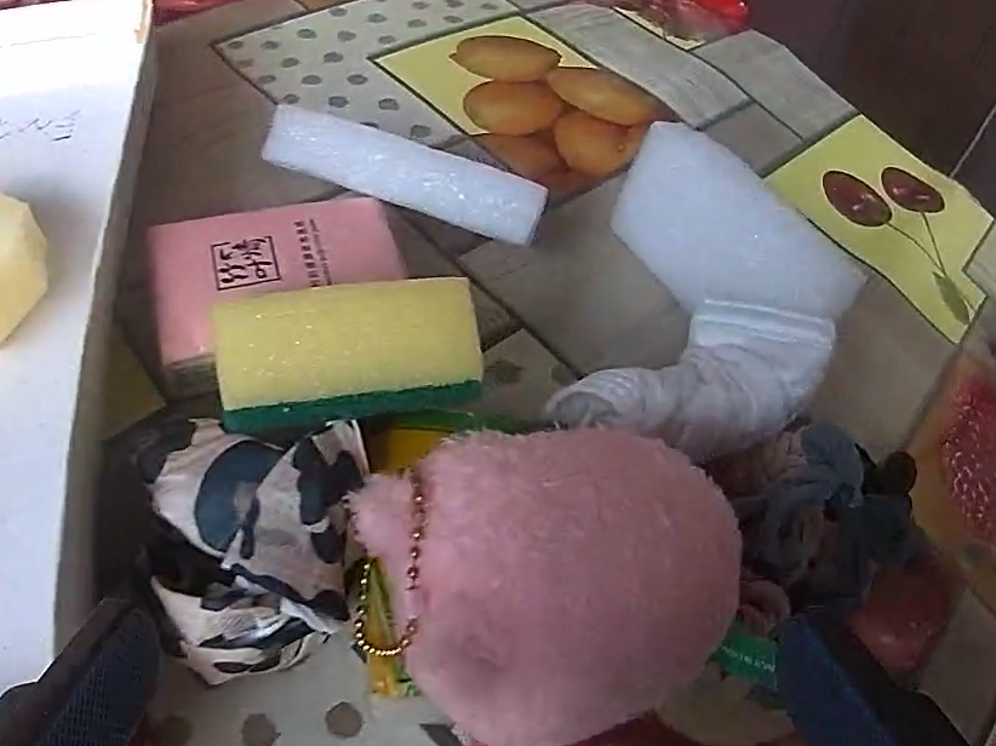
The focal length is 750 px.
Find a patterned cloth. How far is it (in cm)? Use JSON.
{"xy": [235, 539], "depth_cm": 14.7}
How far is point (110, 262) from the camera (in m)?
0.19
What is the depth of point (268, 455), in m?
0.16
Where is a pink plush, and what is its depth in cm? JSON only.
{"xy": [562, 575], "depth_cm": 12.0}
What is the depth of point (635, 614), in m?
0.12
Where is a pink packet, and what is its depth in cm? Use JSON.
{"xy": [272, 260], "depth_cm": 20.1}
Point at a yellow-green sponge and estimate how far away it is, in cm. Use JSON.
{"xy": [350, 351], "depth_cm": 15.8}
